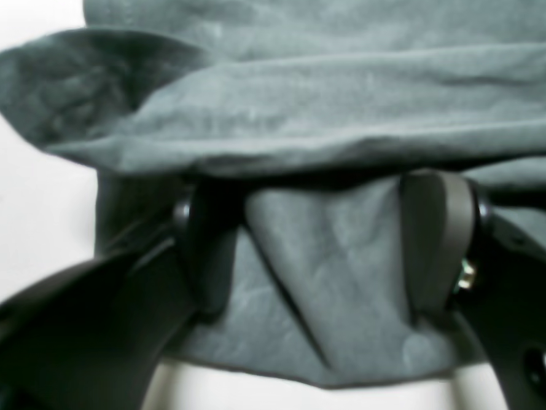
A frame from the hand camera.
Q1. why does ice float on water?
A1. ice floats because it's less dense than liquid water.

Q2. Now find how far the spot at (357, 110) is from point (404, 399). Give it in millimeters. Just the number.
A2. 93

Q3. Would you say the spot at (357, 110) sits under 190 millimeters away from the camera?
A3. Yes.

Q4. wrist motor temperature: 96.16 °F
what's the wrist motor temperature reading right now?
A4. the wrist motor temperature is 96.16 °F.

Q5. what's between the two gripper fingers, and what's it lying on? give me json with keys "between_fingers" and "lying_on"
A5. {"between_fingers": "folded fabric", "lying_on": "white surface"}

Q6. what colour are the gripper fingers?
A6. the gripper fingers are black.

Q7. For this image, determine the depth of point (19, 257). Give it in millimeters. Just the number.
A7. 132

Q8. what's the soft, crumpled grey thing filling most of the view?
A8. a piece of cloth

